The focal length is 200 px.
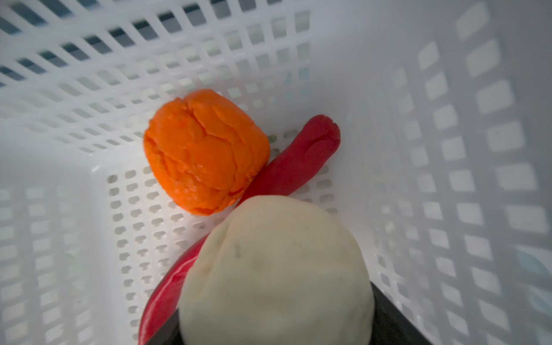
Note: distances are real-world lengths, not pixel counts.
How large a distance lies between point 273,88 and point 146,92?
0.223 ft

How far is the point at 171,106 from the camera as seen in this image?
0.319 ft

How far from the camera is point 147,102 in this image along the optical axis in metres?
0.115

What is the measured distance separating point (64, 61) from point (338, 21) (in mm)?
114

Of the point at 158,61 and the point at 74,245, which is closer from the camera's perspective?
the point at 158,61

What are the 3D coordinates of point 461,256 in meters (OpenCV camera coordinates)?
(0.070, 0.029, 0.071)

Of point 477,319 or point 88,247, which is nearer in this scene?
point 477,319

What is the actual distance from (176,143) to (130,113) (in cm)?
5.3

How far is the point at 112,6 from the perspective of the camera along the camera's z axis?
0.071 m

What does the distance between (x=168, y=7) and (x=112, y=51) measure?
0.111 ft

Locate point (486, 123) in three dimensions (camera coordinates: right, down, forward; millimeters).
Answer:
(60, -13, 55)

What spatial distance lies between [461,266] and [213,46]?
0.131m

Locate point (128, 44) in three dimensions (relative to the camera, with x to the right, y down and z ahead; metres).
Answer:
(-0.060, -0.048, 0.084)

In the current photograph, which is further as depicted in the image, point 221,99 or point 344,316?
point 221,99

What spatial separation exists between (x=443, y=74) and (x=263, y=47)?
0.233 feet

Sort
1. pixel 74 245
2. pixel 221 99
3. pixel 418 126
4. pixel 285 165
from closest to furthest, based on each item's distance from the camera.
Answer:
pixel 418 126 → pixel 221 99 → pixel 285 165 → pixel 74 245

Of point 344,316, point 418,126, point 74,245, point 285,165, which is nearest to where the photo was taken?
point 344,316

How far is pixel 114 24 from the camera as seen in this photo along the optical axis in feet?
0.248

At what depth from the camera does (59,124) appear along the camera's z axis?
0.389ft

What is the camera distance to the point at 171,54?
9.1 centimetres

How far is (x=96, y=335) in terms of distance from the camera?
0.483 feet

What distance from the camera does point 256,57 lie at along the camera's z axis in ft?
0.322

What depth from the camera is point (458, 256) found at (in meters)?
0.072
